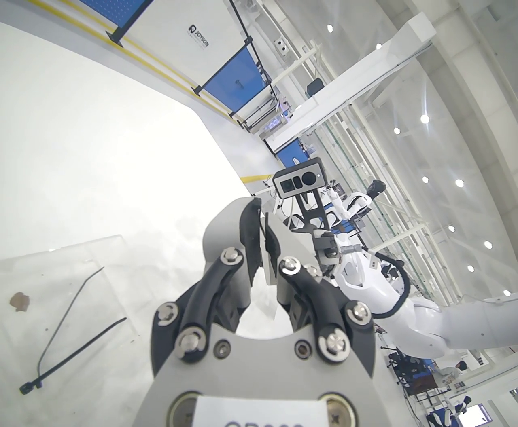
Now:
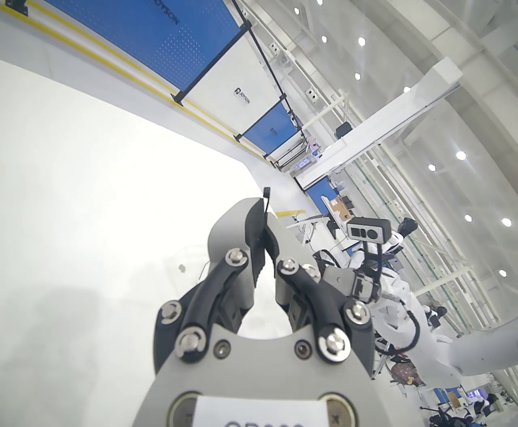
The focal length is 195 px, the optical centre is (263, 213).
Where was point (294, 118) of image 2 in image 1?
[262, 71]
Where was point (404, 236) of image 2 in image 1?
[373, 198]
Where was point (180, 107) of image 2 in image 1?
[120, 49]
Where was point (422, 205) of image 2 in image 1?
[386, 167]
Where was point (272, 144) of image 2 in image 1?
[239, 100]
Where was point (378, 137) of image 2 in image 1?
[349, 97]
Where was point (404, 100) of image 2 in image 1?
[376, 57]
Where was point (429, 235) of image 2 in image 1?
[390, 195]
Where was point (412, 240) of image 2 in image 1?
[374, 200]
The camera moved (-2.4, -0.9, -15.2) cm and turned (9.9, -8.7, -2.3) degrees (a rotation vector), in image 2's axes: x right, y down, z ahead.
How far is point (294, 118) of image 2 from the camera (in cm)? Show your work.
Match in image 1: (262, 71)
Lens distortion: small
Without the rotation = (262, 71) rotated by (-9.9, 8.7, 2.3) degrees = (295, 117)
Parallax in x = 295 - 294 = 1 px, too small to triangulate
Estimated depth ≈ 409.2 cm
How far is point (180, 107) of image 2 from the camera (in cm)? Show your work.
Match in image 1: (120, 49)
Lens distortion: too large to triangulate
Estimated depth ≈ 243.8 cm
